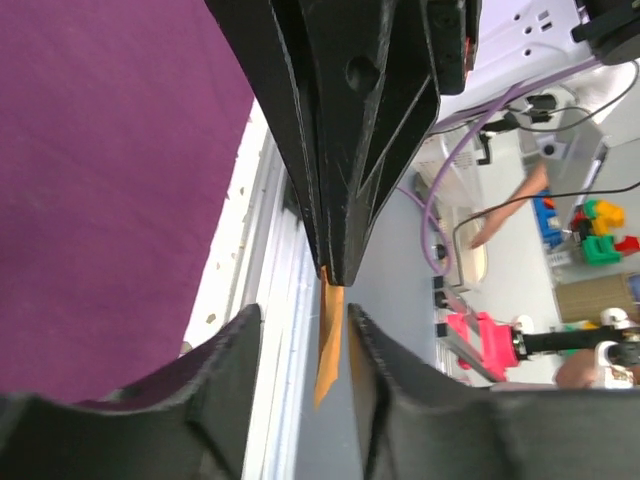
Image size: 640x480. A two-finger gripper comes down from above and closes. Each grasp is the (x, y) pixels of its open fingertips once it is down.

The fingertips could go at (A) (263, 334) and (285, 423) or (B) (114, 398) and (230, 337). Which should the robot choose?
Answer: A

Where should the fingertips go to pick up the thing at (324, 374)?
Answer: [[253, 387], [302, 364]]

